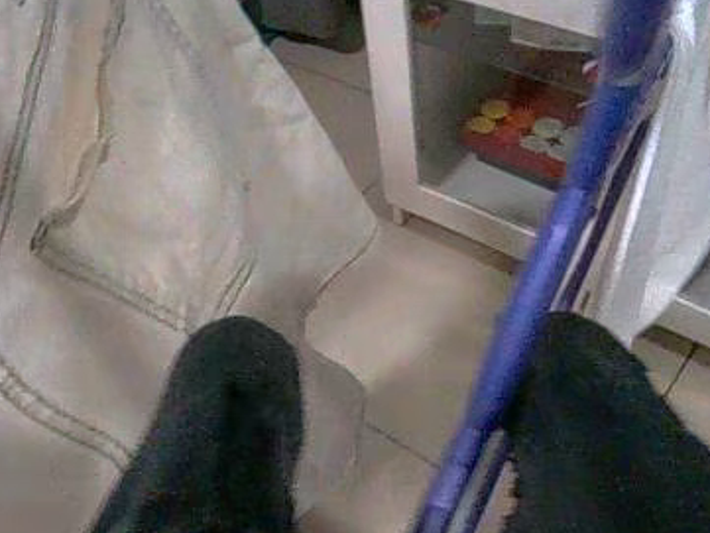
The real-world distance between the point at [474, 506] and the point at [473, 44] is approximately 893 millimeters.
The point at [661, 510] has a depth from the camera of 66 millimeters.
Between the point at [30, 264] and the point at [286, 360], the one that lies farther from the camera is the point at [30, 264].
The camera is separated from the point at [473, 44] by 933 millimeters.
